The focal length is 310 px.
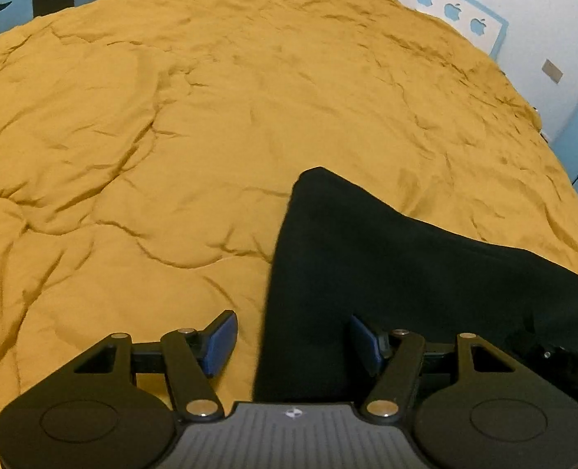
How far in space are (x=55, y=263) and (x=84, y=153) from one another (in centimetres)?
11.2

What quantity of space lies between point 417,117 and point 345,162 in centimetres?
24.7

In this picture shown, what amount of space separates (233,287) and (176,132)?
175 mm

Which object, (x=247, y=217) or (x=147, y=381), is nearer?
(x=147, y=381)

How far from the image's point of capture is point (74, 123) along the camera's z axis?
244 mm

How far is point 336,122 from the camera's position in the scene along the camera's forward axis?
0.351 metres

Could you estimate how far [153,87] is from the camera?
31.2 cm

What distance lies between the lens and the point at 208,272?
182mm

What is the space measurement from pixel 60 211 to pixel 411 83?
0.684 metres

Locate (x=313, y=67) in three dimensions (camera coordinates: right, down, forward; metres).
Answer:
(0.041, -0.285, 0.476)

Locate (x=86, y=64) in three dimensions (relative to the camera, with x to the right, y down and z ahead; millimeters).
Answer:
(-286, -244, 321)

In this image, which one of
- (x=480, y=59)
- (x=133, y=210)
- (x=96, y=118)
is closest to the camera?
(x=133, y=210)

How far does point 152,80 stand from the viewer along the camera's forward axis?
321 millimetres

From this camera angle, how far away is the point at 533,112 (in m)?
0.934

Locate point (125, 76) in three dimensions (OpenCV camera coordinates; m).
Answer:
(-0.206, -0.202, 0.316)

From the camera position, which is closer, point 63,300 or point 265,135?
point 63,300

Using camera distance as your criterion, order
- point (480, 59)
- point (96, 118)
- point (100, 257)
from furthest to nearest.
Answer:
point (480, 59) → point (96, 118) → point (100, 257)

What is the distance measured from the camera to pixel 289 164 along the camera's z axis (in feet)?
0.896

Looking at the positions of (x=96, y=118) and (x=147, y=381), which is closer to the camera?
(x=147, y=381)

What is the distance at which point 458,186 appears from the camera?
0.334 m

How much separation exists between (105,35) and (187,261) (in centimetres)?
49.1

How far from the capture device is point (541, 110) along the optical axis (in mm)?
1410

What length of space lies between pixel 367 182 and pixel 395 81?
0.420m
